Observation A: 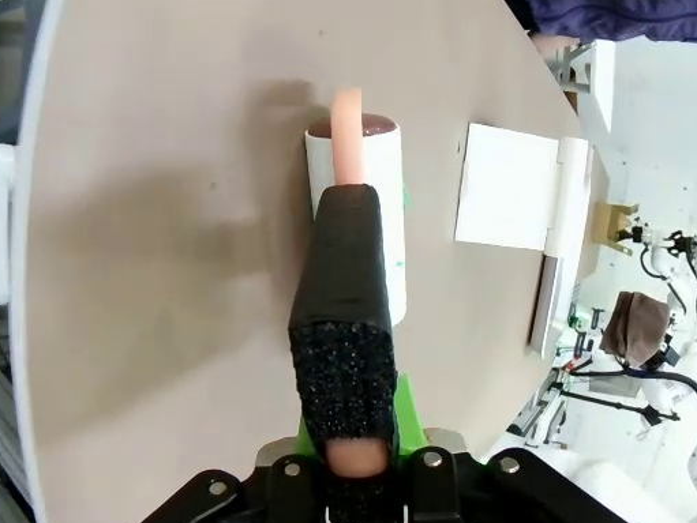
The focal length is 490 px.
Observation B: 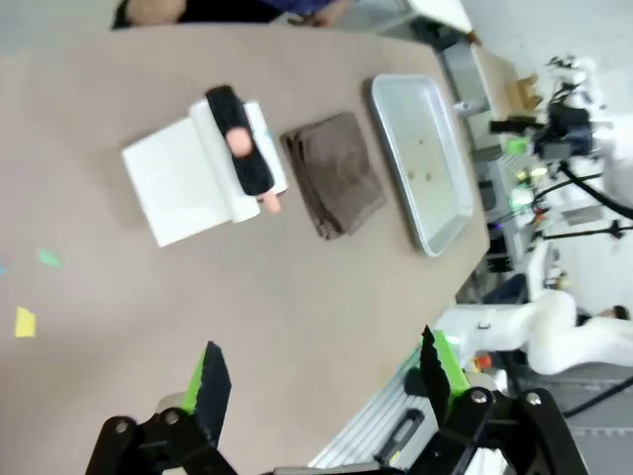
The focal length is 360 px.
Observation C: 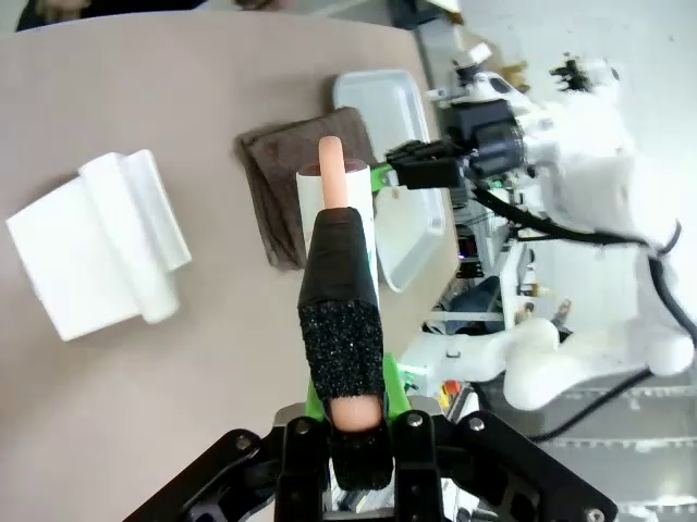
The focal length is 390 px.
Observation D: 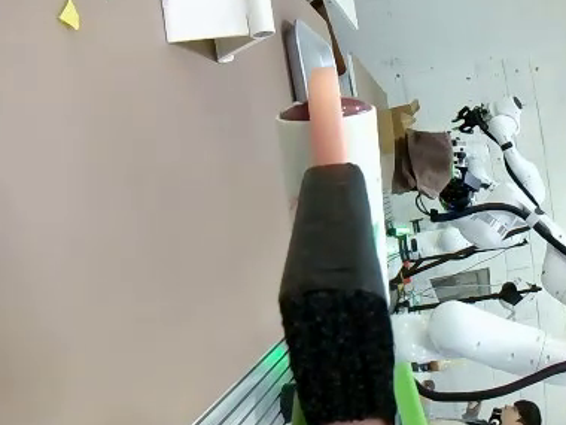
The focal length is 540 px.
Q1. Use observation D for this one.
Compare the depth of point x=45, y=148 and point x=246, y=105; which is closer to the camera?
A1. That would be point x=45, y=148.

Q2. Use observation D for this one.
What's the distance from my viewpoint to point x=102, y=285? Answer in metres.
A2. Depth: 0.374 m.

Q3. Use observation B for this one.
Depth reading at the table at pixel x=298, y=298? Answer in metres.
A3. Roughly 0.450 m.

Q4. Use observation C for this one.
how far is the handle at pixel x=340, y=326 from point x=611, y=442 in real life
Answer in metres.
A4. Roughly 3.706 m.

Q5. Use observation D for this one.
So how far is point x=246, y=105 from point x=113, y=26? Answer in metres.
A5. That's roughly 0.294 m.

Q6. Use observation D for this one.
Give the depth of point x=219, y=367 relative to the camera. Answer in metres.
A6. About 0.519 m from the camera.

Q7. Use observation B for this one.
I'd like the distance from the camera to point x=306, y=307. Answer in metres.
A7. Approximately 0.459 m.

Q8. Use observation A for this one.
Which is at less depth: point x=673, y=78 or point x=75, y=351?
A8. The nearer one is point x=75, y=351.

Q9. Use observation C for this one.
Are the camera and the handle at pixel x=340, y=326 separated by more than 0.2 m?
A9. No

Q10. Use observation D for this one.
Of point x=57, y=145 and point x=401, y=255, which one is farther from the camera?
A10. Point x=401, y=255 is further away.

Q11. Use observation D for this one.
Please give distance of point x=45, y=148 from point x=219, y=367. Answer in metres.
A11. Straight line: 0.284 m.

